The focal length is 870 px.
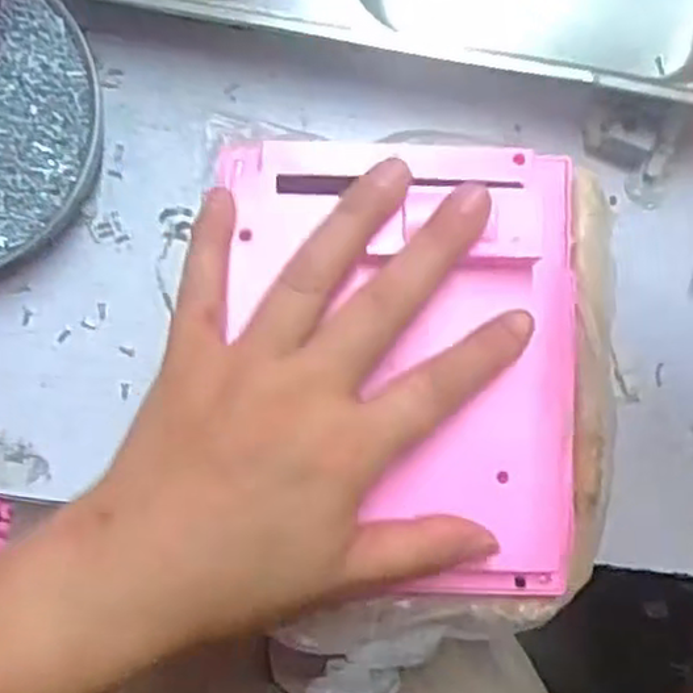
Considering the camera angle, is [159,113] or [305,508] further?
[159,113]

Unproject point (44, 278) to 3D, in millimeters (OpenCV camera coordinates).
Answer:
(-129, -29, 367)

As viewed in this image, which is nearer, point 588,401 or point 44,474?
point 588,401

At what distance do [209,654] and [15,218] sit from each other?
0.24 metres

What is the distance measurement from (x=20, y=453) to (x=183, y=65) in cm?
17.9

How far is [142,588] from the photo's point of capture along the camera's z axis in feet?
0.83

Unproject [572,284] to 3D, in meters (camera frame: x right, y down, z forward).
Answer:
(0.082, -0.022, 0.324)

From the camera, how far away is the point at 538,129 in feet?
1.25

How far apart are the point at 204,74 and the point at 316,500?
0.675ft

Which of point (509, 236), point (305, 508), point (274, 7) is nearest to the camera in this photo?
point (305, 508)

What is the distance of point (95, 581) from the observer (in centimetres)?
25.1

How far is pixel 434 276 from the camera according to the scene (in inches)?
11.15

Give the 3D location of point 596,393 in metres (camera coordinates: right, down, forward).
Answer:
(0.091, 0.018, 0.326)

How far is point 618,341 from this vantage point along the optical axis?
366 mm

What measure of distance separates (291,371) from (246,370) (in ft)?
0.05

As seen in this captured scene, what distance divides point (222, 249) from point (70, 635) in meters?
0.14

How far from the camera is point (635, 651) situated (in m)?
0.99

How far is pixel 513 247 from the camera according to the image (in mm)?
300

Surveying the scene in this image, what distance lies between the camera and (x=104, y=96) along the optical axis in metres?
0.37

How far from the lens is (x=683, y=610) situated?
39.25 inches

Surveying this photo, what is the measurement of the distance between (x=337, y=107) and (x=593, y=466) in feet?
0.61

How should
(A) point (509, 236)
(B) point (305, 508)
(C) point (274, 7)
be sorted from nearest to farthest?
1. (B) point (305, 508)
2. (A) point (509, 236)
3. (C) point (274, 7)

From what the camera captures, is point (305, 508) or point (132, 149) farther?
point (132, 149)
